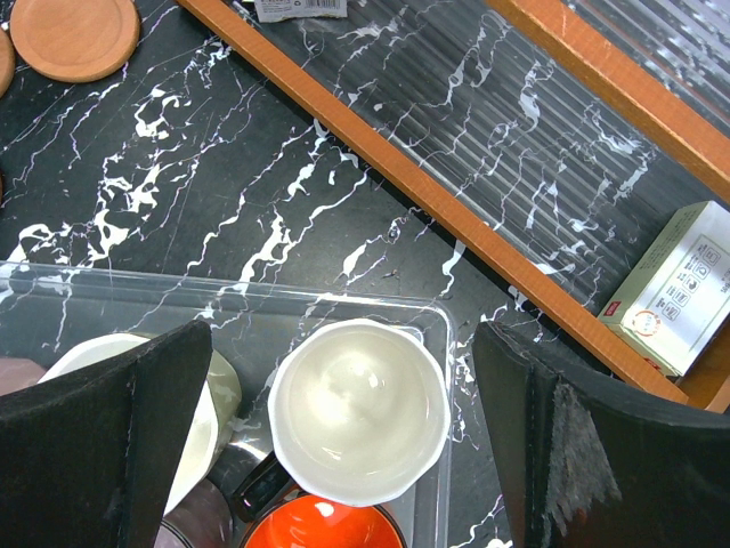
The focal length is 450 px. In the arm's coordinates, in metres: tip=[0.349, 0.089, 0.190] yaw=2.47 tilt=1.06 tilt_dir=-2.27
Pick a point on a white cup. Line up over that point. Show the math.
White cup: at (325, 393)
Going straight down, the gripper lands at: (338, 338)
Error right in the image ≈ -0.006 m
Error up in the image ≈ -0.026 m
Image right, in the arm's axes = (cos(yaw), sin(yaw)) = (cos(2.47), sin(2.47)) = (-0.783, 0.622)
Image up, in the arm's axes = (-sin(yaw), cos(yaw)) = (-0.622, -0.783)
Move = error right × image right + error up × image up = -0.006 × (-0.783, 0.622) + (-0.026) × (-0.622, -0.783) = (0.021, 0.017) m
Goal = tip + move = (0.349, 0.089) + (0.021, 0.017) = (0.370, 0.106) m
Length of the move = √(0.021² + 0.017²) = 0.027 m
Lined up to begin with (within 0.02 m)? 0.027 ≥ 0.02, so no
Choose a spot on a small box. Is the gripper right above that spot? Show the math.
Small box: at (667, 308)
Going straight down, the gripper lands at: (338, 338)
Error right in the image ≈ 0.221 m
Error up in the image ≈ 0.022 m
Image right, in the arm's axes = (cos(yaw), sin(yaw)) = (cos(2.47), sin(2.47)) = (-0.783, 0.622)
Image up, in the arm's axes = (-sin(yaw), cos(yaw)) = (-0.622, -0.783)
Move = error right × image right + error up × image up = 0.221 × (-0.783, 0.622) + 0.022 × (-0.622, -0.783) = (-0.187, 0.120) m
Goal = tip + move = (0.349, 0.089) + (-0.187, 0.120) = (0.162, 0.209) m
Length of the move = √((-0.187)² + 0.120²) = 0.222 m
Lined up (within 0.02 m)? 0.222 ≥ 0.02, so no
